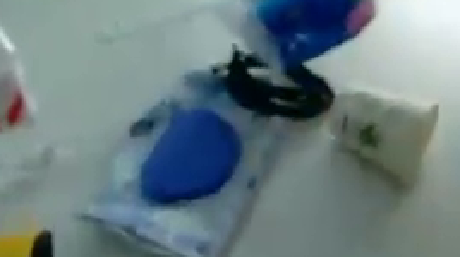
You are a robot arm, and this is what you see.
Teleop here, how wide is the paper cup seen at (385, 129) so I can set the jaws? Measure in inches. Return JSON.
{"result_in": 2.3}
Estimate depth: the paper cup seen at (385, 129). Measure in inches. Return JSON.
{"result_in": 10.8}
